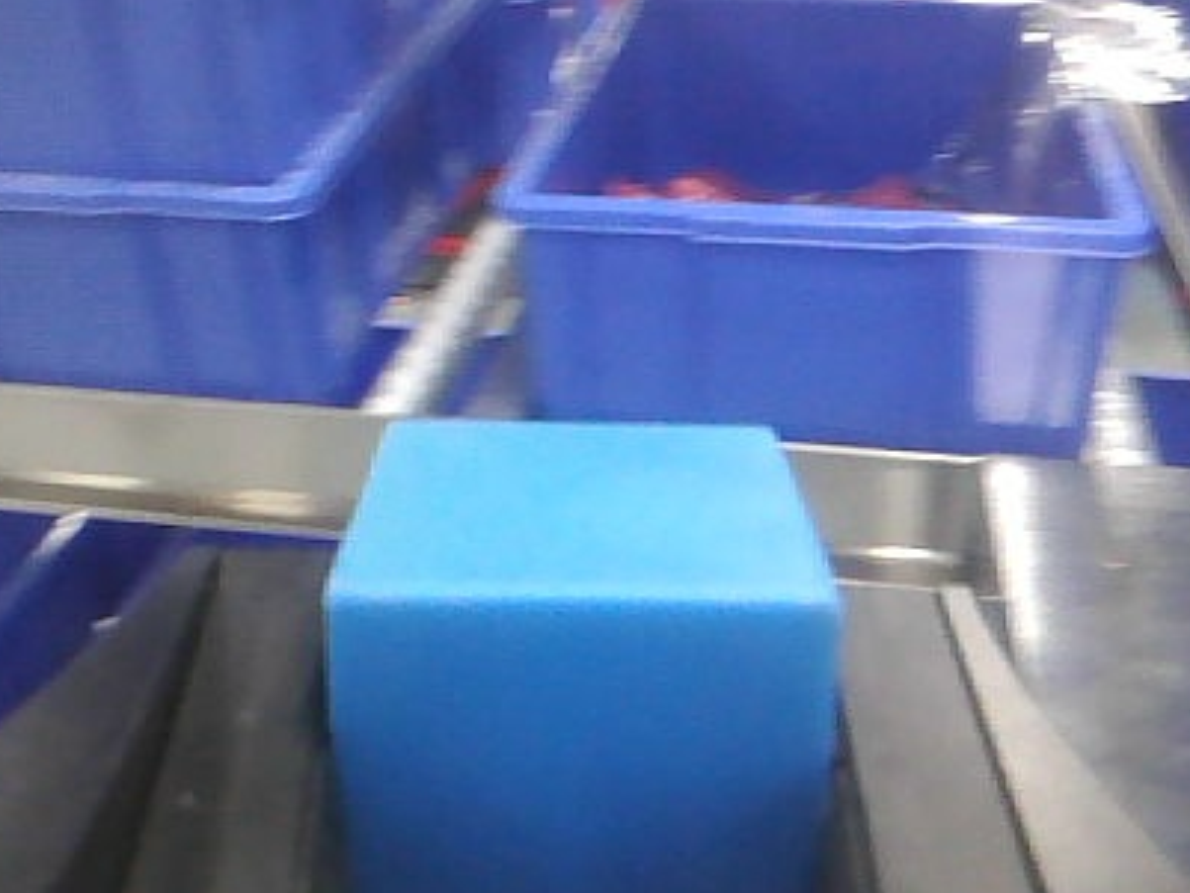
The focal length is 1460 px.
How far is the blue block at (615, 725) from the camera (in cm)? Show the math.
True span ≈ 3.3 cm
Edges: (331, 721), (836, 729)
Span in the image = √((836 − 331)² + (729 − 721)²) = 505 px
Depth = focal length × true span ÷ span in the image = 1460 × 3.3 ÷ 505 = 9.5 cm
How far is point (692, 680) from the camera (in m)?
0.095
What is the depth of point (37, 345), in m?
0.944
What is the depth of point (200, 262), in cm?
89.4
